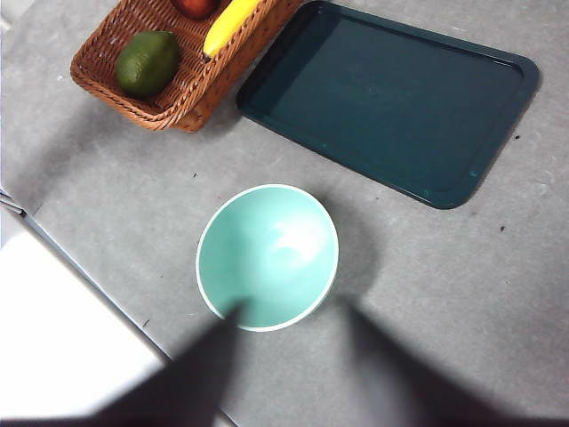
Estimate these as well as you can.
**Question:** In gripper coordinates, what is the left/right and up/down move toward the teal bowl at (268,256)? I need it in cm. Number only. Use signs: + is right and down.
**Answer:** (-2.2, 10.2)

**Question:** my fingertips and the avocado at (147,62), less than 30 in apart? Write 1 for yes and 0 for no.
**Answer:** 1

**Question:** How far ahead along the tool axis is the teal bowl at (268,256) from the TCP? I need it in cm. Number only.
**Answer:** 23.1

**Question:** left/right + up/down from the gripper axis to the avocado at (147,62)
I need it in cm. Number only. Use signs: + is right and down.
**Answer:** (-16.4, -6.5)

